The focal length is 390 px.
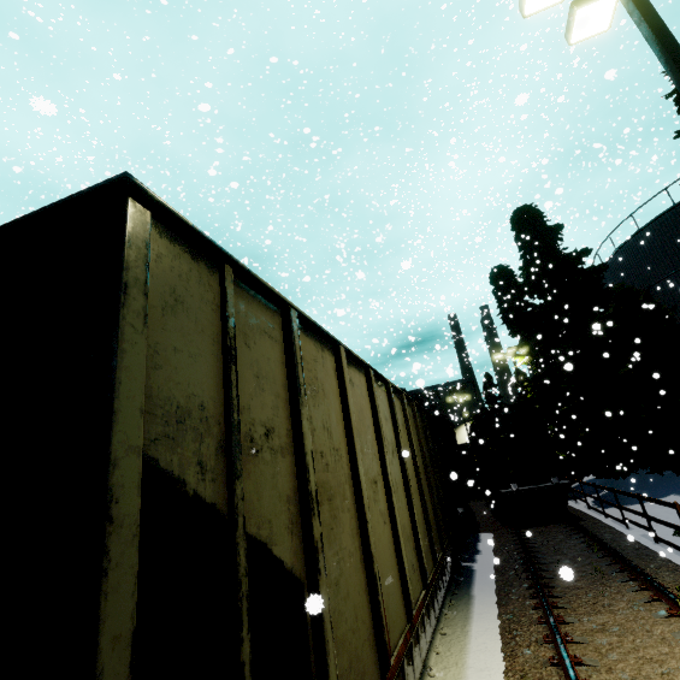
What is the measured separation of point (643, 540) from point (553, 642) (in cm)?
806

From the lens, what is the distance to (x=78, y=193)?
1.72 meters

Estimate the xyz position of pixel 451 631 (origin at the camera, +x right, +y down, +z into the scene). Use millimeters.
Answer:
(2119, 5500, 7357)

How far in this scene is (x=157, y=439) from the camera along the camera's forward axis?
1.59 metres

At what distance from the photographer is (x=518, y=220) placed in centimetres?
2302

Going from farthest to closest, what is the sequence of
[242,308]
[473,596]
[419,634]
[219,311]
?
[473,596], [419,634], [242,308], [219,311]

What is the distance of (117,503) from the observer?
1.35 metres

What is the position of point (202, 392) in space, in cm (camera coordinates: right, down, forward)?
(-67, 26, 192)

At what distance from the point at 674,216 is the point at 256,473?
25184 mm

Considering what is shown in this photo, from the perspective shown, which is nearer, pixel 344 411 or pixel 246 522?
pixel 246 522

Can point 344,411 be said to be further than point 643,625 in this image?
No

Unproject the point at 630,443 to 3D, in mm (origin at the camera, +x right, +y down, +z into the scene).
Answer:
(13622, 4854, 17713)

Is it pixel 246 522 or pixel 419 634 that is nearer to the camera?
pixel 246 522

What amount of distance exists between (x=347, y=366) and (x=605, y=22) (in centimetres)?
776

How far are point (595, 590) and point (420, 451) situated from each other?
4853mm

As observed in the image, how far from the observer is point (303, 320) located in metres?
3.32

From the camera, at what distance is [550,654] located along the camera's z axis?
5.93 meters

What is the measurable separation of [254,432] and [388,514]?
286cm

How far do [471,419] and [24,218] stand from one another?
218 ft

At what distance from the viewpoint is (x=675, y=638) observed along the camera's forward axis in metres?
5.73

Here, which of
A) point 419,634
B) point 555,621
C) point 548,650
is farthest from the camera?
point 555,621

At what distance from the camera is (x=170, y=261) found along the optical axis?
193cm

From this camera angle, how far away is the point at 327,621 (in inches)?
93.5
